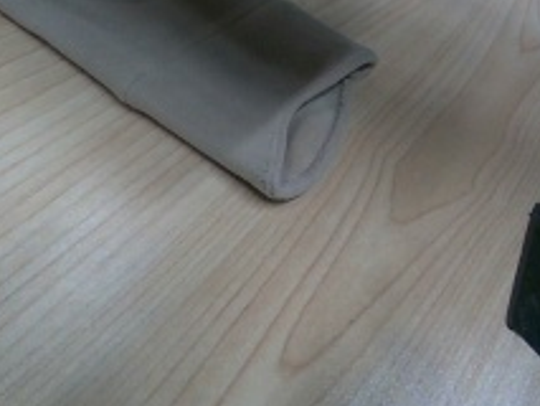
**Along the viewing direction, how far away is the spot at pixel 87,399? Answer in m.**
0.110 meters

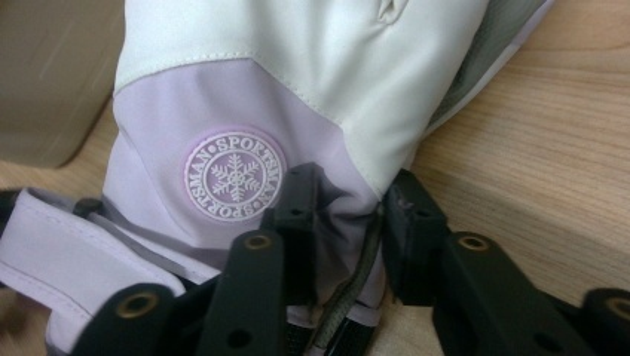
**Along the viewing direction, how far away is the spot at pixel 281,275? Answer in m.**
0.060 meters

